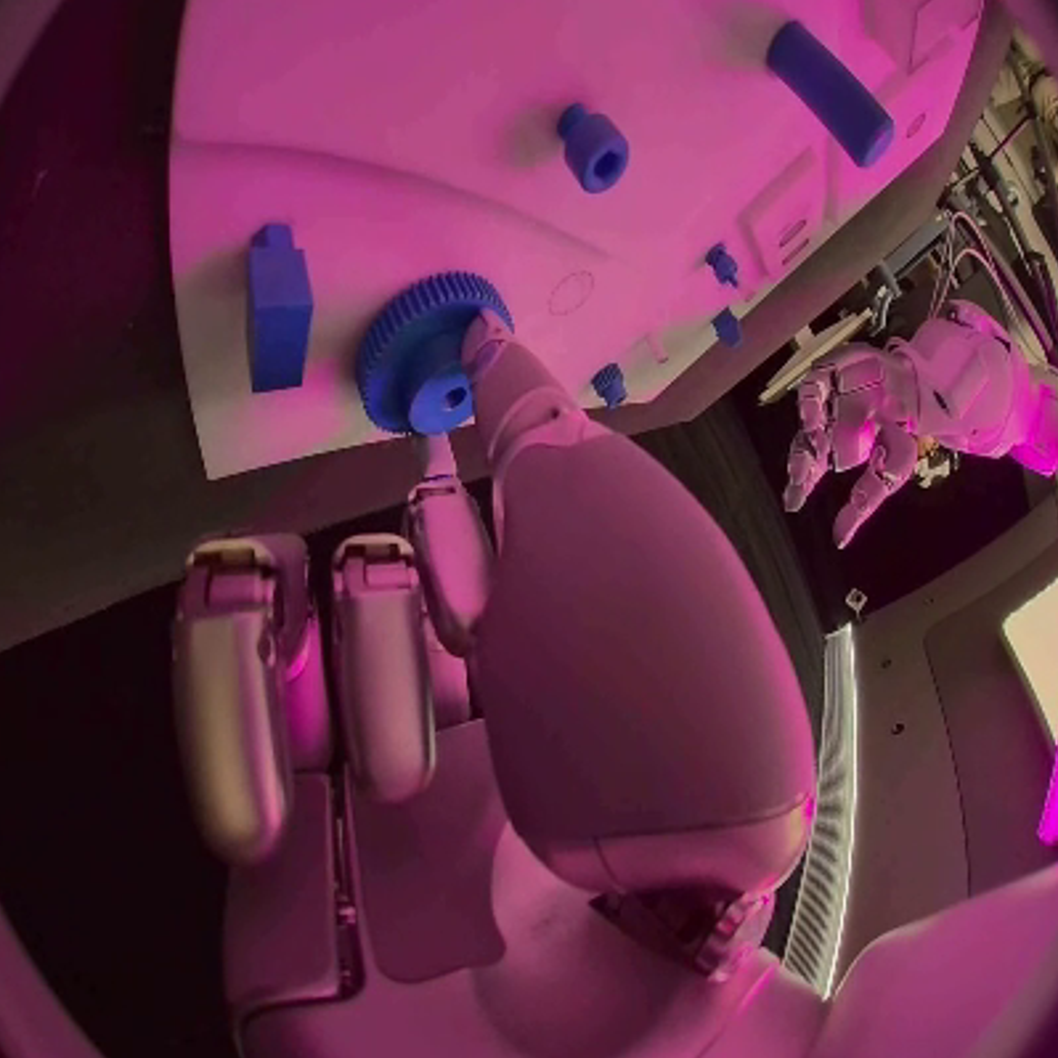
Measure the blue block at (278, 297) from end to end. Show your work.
True span ≈ 3.3 cm
Endpoints: (276, 223), (281, 388)
Span in pixels = √((281 − 276)² + (388 − 223)²) = 165 px
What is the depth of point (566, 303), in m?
0.161
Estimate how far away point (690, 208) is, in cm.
13.3
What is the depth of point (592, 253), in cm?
13.7
